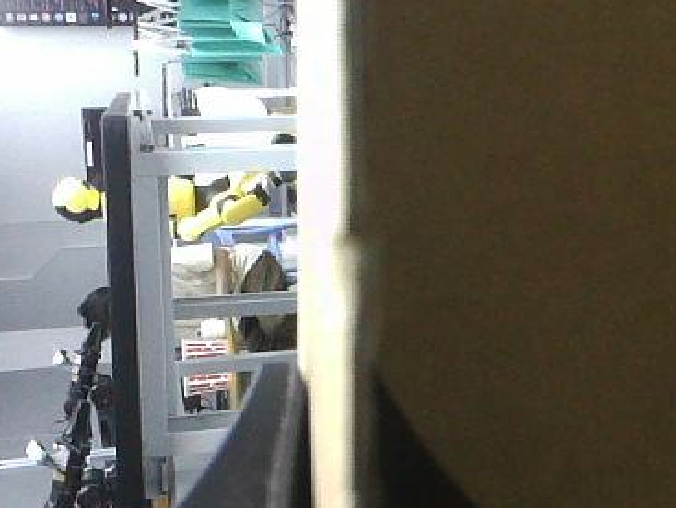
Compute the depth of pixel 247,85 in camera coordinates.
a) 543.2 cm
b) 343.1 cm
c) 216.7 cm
b)
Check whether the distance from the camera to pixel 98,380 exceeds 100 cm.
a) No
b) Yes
b)
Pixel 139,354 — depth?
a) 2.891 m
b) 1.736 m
b)
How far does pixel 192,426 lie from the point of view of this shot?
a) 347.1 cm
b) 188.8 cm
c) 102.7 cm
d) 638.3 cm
b)
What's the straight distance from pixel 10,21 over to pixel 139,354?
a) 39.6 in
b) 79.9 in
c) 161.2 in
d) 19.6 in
c)
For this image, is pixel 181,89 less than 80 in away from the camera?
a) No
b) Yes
a)
